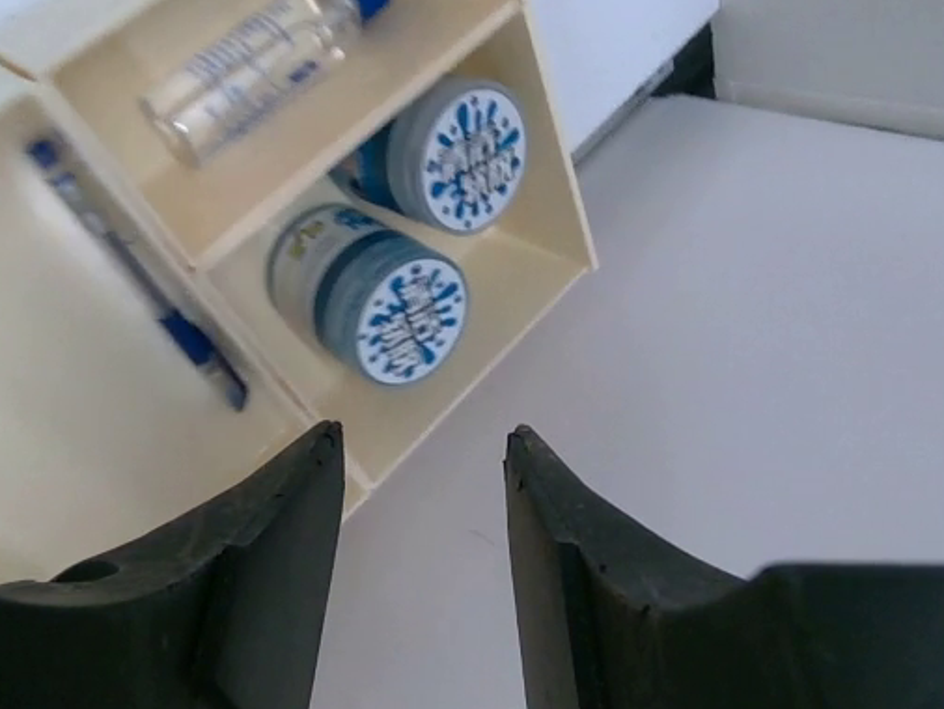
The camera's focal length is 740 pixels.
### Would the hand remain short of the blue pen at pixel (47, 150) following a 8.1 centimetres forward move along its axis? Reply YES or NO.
YES.

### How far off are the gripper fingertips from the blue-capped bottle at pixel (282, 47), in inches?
7.6 inches.

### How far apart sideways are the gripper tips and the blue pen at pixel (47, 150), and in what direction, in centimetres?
Left: 13.7 centimetres.

